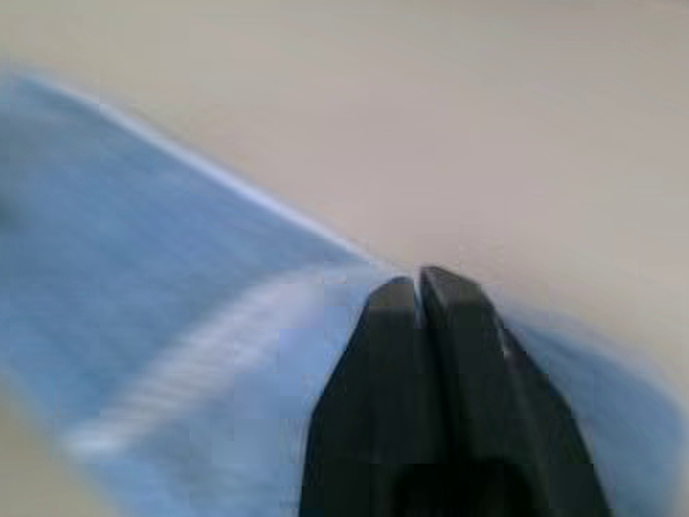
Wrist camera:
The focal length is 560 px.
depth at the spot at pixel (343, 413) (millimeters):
66
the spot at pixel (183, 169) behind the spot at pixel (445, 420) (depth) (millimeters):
189
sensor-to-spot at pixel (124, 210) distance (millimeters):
238
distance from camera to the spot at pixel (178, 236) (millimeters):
226
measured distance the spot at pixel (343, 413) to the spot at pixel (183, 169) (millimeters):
211
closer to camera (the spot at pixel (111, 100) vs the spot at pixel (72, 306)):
spot at pixel (72, 306)
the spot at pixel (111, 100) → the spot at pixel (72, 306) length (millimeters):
143
